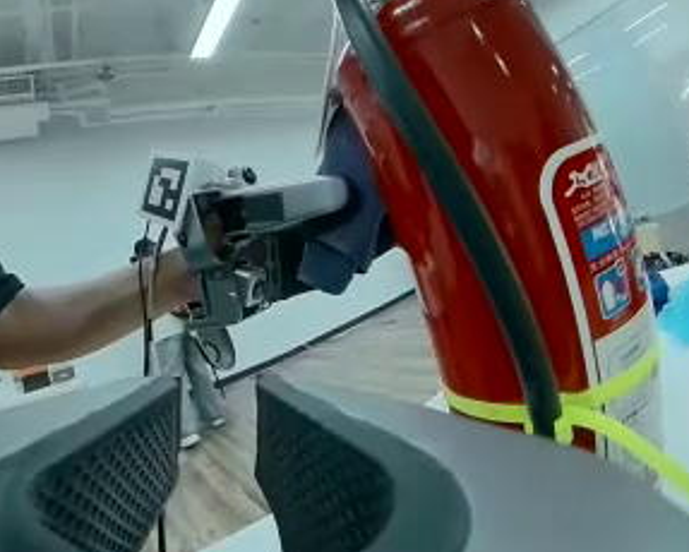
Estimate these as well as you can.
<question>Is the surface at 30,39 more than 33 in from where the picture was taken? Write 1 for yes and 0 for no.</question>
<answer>1</answer>
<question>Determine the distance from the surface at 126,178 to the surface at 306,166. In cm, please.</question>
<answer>~220.5 cm</answer>
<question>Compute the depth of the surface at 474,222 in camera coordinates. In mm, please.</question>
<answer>~146 mm</answer>
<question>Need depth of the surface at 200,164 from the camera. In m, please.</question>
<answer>~0.261 m</answer>
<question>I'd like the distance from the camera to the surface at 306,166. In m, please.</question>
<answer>~4.392 m</answer>
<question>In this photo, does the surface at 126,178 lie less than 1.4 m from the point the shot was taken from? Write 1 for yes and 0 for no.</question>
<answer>0</answer>
